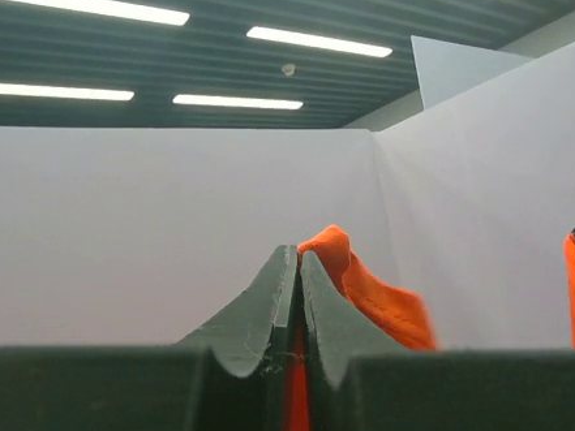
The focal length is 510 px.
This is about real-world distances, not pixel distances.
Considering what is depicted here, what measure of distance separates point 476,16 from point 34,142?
4.17 meters

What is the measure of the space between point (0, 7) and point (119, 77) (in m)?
1.02

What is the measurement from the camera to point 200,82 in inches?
167.50

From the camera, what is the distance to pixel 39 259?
2.576 ft

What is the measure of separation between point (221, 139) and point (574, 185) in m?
0.64

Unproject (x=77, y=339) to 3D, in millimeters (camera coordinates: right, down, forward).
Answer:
(-319, 188, 789)

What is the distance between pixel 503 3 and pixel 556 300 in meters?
3.92

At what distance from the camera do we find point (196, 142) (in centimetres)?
97.1

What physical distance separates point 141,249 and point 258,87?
152.48 inches

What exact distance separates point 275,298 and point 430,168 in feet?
3.37

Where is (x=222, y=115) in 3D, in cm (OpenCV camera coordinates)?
(-61.4, -95.2, 483.5)

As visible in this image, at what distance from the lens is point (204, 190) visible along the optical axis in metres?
0.96

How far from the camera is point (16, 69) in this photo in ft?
11.66

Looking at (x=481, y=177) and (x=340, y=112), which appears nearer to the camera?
(x=481, y=177)

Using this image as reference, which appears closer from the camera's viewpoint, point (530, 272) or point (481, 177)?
point (530, 272)

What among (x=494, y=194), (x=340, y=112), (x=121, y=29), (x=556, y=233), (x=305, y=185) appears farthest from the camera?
(x=340, y=112)

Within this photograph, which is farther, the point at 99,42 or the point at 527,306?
the point at 99,42

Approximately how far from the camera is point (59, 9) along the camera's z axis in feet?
10.27

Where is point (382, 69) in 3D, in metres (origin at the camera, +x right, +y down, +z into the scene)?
(0.888, -1.360, 4.695)

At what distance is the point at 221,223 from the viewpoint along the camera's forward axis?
962mm

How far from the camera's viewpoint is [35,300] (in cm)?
76.9

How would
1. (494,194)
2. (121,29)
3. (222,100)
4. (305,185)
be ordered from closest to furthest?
(494,194) < (305,185) < (121,29) < (222,100)

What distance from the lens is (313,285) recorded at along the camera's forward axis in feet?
0.36
